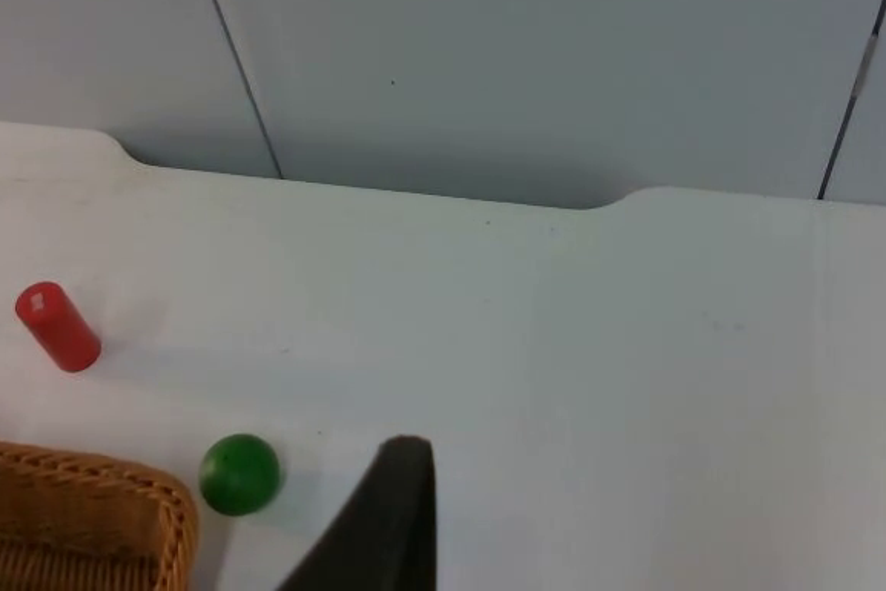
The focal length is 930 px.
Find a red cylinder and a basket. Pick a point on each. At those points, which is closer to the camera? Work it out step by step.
Red cylinder: pixel (45, 307), depth ~ 56.3 cm
Basket: pixel (76, 521), depth ~ 50.8 cm
Compare the depths: 50.8 < 56.3
Answer: basket
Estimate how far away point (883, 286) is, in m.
0.593
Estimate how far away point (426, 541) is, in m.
0.094
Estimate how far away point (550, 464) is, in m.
0.537
